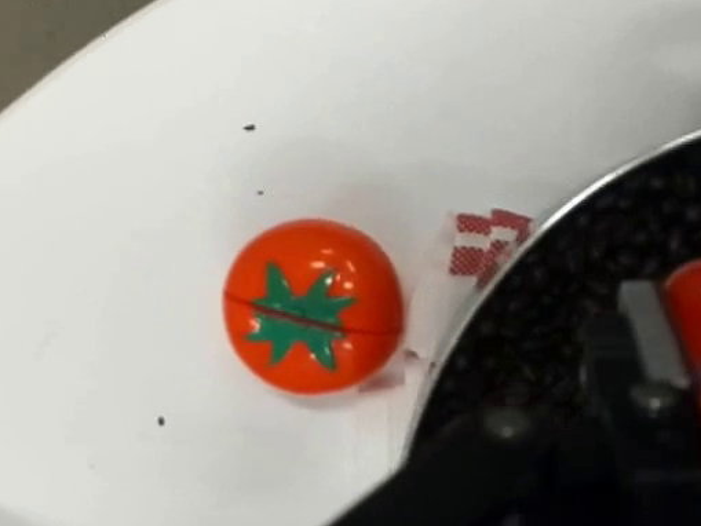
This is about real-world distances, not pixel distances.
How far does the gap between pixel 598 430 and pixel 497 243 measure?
240 mm

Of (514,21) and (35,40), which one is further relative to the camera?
(35,40)

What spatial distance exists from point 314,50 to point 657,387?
0.819 ft

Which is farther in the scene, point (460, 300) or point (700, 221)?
point (460, 300)

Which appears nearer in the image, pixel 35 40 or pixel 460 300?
pixel 460 300

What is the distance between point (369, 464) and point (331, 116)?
0.416 feet

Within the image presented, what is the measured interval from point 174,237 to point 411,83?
0.325 feet

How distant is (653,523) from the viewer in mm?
96

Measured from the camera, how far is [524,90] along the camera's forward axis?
350 mm

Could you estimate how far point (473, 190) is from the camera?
35.8cm

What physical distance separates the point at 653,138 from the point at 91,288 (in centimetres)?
20.5

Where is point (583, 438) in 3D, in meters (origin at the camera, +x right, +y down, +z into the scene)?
(0.027, 0.021, 0.117)

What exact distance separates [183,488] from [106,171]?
11.6 centimetres

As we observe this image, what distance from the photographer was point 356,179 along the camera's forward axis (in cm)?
36.0

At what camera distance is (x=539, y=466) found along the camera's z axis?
4.37 inches

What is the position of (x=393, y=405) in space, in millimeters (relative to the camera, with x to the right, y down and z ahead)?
(16, 52, 370)

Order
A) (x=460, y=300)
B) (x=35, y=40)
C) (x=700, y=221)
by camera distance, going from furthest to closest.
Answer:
1. (x=35, y=40)
2. (x=460, y=300)
3. (x=700, y=221)

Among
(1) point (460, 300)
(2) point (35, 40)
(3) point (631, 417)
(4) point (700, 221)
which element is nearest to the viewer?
(3) point (631, 417)

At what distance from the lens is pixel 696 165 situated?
318 mm

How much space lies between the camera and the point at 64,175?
36.9 cm

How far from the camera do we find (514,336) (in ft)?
1.061

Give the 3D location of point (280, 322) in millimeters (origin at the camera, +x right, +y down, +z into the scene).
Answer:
(-21, 19, 334)

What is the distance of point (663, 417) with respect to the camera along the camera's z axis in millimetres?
119
